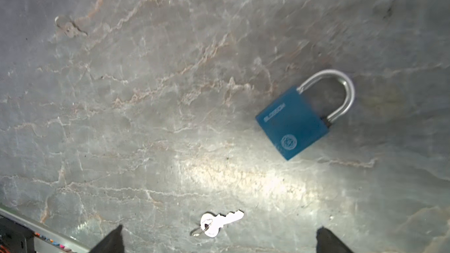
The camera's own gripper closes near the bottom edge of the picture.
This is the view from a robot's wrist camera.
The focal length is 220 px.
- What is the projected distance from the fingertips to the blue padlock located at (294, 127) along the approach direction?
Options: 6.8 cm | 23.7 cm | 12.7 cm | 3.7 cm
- 6.8 cm
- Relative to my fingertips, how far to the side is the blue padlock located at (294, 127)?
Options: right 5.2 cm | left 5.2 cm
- right 5.2 cm
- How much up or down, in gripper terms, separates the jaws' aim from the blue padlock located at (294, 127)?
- up 1.3 cm
